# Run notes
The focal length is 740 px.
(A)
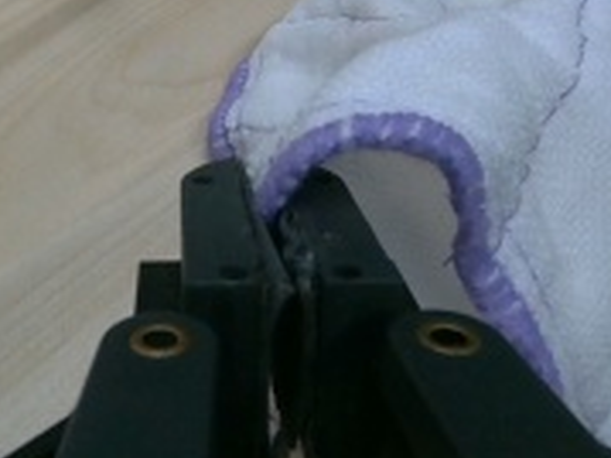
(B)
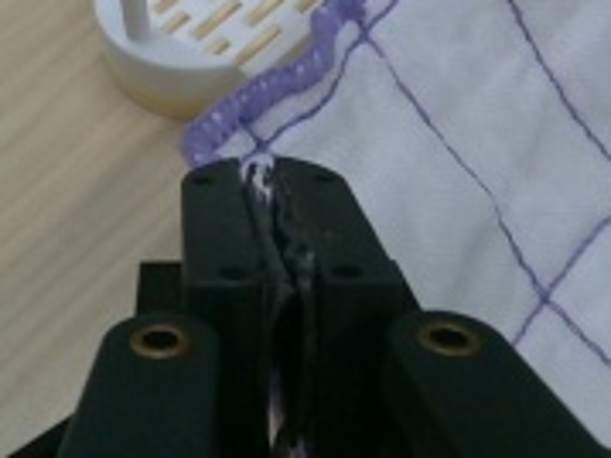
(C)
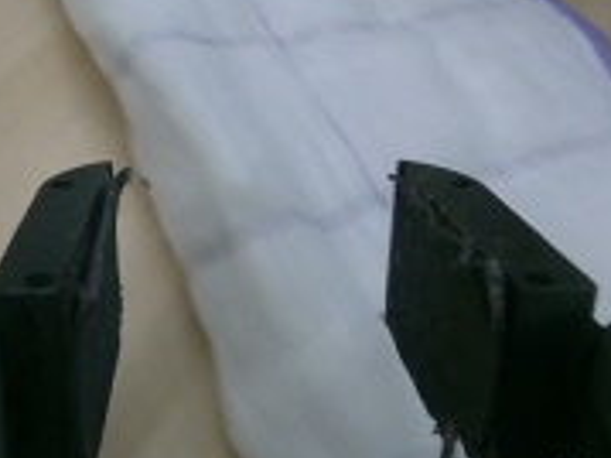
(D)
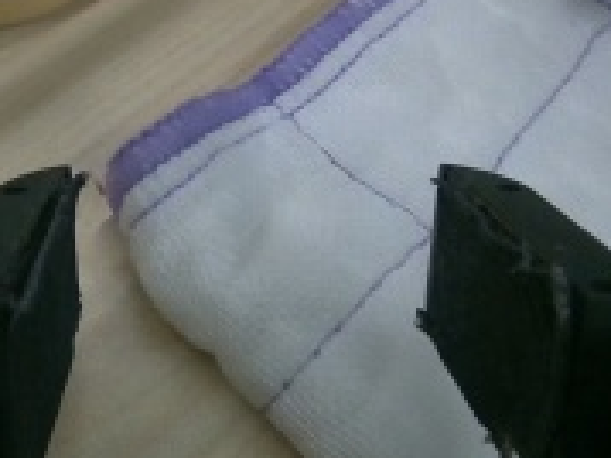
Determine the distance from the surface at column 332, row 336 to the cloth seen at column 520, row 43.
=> 9.0 cm
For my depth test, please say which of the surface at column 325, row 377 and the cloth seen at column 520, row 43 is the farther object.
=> the cloth seen at column 520, row 43
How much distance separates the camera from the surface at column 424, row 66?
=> 15.9 cm
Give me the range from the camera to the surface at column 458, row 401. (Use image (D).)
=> 11.7 cm
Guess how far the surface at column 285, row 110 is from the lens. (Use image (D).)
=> 14.2 cm
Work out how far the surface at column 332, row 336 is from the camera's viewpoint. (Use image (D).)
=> 12.4 cm
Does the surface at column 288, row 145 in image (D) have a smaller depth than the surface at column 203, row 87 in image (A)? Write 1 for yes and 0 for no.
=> 1
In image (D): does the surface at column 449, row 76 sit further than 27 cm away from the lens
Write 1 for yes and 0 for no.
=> 0
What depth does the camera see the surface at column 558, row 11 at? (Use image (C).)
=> 21.6 cm
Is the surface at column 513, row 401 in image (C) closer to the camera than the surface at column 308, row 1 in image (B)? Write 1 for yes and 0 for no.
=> 1
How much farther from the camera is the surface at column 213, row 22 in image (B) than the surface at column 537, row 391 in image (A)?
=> 17.0 cm
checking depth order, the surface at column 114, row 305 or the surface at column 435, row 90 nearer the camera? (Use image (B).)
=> the surface at column 435, row 90
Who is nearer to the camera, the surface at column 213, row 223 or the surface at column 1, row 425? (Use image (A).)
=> the surface at column 213, row 223
